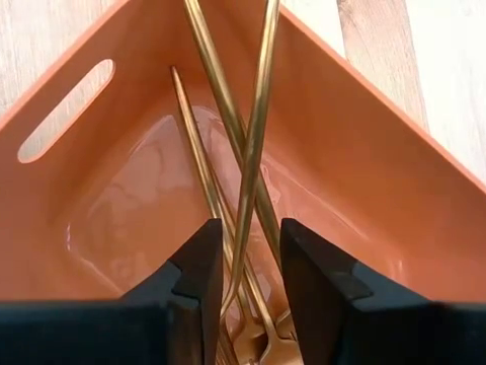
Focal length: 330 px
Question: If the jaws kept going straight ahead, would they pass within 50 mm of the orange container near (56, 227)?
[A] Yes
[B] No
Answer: [B]

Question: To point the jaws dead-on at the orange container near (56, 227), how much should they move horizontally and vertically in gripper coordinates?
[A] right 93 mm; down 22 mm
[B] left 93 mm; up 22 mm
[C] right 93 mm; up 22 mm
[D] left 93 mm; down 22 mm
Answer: [D]

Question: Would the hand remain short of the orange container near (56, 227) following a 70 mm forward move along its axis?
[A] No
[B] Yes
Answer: [A]

